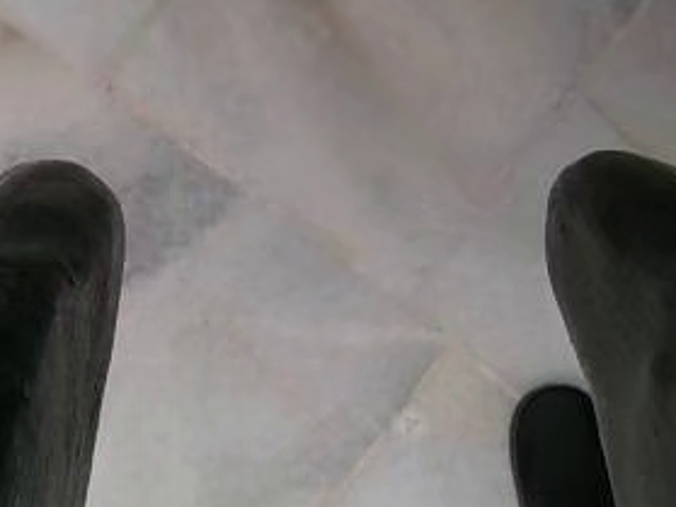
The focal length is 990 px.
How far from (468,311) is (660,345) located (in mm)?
603

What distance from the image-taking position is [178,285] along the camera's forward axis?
0.697m

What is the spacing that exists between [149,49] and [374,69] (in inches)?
6.54

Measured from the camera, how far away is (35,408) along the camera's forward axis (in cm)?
6.4

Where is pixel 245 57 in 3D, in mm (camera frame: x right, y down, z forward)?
(-67, -142, 702)

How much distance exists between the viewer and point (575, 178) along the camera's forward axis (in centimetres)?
10.1

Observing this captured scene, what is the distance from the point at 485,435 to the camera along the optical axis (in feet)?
2.212

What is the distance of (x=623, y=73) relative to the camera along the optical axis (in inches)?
26.82

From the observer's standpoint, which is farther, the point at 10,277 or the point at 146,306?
the point at 146,306

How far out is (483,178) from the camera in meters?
0.684

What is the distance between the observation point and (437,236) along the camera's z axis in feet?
2.245

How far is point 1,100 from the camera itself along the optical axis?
0.715m

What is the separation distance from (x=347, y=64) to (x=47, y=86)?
0.224m

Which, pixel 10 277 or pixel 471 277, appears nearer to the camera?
pixel 10 277

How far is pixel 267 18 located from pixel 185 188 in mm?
137

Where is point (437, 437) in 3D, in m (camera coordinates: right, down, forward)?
(0.065, 0.122, 0.677)

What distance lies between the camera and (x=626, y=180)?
3.73 inches

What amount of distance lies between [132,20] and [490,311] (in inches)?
13.06

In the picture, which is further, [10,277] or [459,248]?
[459,248]

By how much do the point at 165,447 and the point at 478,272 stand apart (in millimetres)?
247

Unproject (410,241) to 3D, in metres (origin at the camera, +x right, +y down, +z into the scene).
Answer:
(0.049, -0.009, 0.685)
